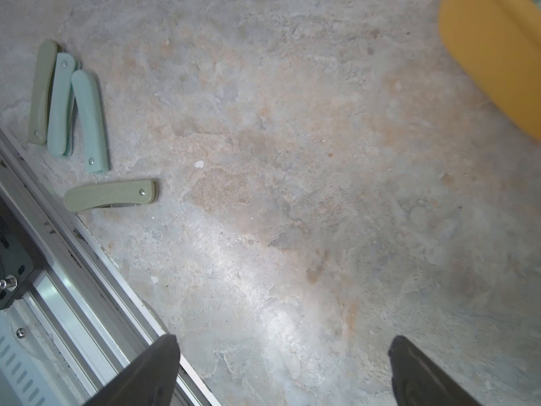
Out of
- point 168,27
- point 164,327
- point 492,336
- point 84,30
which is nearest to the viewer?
point 492,336

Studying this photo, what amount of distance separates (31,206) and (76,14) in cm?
20.4

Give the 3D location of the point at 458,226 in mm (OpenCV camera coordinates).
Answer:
(143, 17, 165)

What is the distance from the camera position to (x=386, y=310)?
173mm

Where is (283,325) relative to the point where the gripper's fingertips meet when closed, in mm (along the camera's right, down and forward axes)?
(6, 44, 99)

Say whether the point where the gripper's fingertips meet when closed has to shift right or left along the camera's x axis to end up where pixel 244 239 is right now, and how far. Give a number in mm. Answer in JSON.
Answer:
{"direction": "left", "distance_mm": 28}

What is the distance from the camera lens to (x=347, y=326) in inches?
7.05

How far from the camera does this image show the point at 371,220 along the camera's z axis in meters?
0.180

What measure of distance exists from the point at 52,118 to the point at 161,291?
20.9 centimetres

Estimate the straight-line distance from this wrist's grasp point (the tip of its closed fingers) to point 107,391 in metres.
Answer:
0.059

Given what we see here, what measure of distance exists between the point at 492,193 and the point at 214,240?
226mm

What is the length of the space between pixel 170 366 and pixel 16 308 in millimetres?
302

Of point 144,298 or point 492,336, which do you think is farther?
point 144,298

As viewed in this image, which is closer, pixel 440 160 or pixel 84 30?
pixel 440 160

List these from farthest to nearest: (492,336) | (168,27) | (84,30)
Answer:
(84,30)
(168,27)
(492,336)

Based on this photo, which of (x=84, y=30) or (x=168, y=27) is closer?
(x=168, y=27)

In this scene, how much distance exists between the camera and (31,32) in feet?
0.933

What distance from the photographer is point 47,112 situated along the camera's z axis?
0.262m

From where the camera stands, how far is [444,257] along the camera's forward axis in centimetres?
16.6

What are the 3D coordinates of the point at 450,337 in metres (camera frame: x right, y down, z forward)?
(0.137, 0.095, 0.161)

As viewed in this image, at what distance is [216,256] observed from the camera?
0.211 m

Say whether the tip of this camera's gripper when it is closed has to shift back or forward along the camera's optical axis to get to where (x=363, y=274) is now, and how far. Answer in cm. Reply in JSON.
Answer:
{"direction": "forward", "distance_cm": 8.7}

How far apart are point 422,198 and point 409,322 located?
0.298 ft

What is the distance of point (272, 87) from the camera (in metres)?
0.209

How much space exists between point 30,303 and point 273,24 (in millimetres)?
373

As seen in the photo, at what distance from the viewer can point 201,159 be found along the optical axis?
222mm

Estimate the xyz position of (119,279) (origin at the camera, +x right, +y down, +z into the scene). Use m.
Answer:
(-0.153, 0.073, 0.236)
